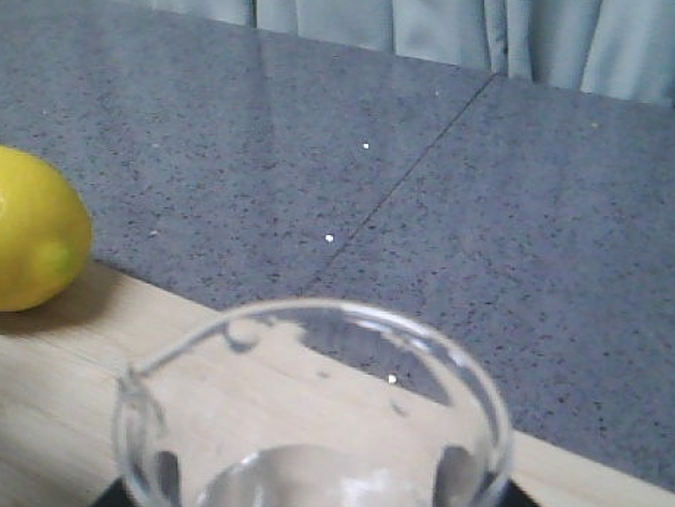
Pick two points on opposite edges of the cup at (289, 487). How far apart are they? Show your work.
Physical size ≈ 5.0 cm
Endpoints: (126, 487), (504, 487)
Size in pixels = 504 − 126 = 378 px
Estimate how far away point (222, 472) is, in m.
0.11
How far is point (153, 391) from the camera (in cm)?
9.7
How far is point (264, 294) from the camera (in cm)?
33.7
